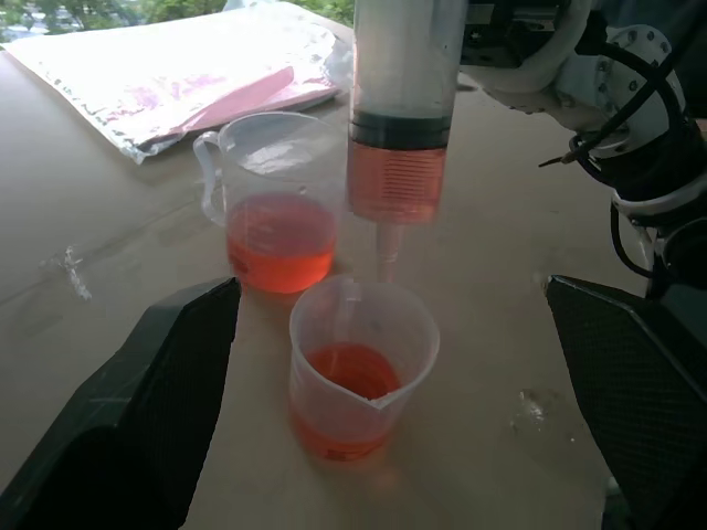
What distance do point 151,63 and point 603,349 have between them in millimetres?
600

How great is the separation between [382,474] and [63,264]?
263 millimetres

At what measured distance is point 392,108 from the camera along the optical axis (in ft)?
0.649

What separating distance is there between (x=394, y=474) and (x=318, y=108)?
0.454 metres

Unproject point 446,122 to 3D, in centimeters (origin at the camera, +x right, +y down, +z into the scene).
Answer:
(4.1, -6.7, 20.5)

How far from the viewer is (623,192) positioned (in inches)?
11.83

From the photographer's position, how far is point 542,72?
228 mm

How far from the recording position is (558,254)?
1.384 feet

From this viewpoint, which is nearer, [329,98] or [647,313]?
[647,313]

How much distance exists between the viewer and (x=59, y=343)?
0.892ft

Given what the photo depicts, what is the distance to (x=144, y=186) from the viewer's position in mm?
396

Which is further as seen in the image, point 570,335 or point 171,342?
point 570,335

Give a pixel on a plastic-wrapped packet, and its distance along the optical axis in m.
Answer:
[188, 73], 0.531 m

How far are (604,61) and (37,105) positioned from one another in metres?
0.511

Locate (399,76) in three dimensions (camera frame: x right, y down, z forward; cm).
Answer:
(1.8, -8.2, 19.1)

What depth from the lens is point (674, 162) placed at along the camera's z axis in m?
0.270

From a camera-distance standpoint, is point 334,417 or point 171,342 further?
point 334,417

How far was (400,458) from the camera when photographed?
0.845ft
